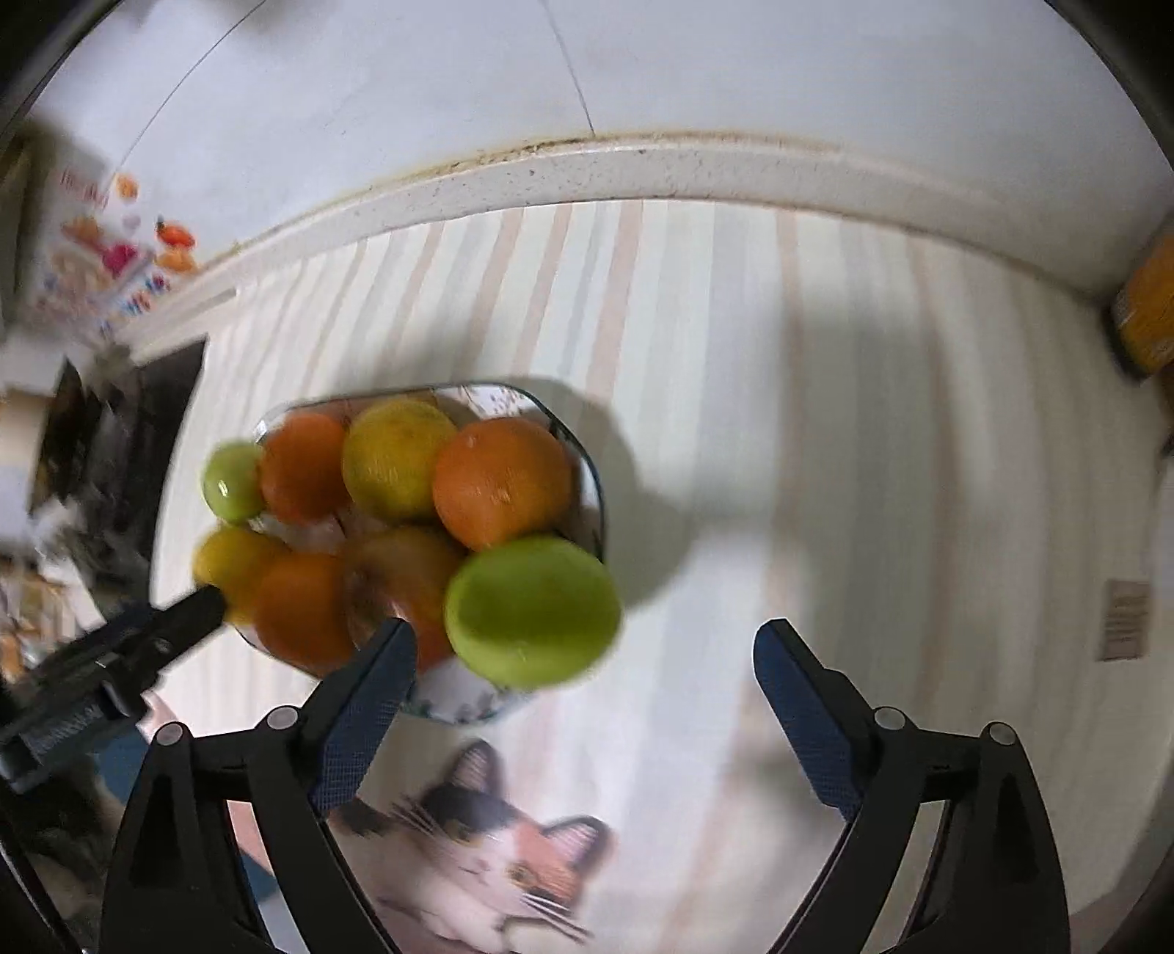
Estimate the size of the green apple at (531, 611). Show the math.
Actual size: about 4.8 cm
Edge pixels: (507, 542), (557, 684)
Size in pixels = sqrt((557 - 507)^2 + (684 - 542)^2) = 151 px
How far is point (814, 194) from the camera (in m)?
0.201
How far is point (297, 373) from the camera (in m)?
0.290
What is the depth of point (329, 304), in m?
0.298
